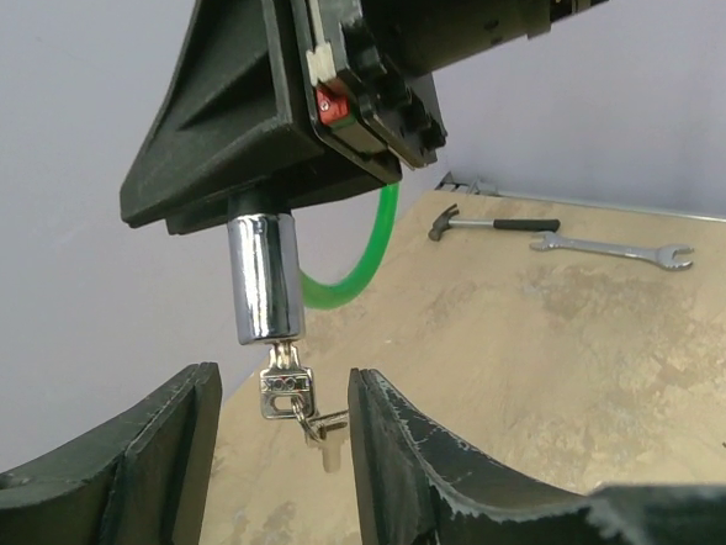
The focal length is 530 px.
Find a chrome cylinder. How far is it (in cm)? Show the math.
Location: (261, 232)
Endpoints: (260, 214), (272, 342)
Size in the image = √((272 - 260)² + (342 - 214)²) = 129 px
Actual size ≈ 4.0 cm
Depth = focal length × actual size / size in the image = 530 × 4.0 / 129 = 16.4 cm
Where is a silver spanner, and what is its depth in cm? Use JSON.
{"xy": [657, 255], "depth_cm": 56.2}
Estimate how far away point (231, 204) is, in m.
0.174
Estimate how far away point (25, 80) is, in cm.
47.3
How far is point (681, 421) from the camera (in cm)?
43.7
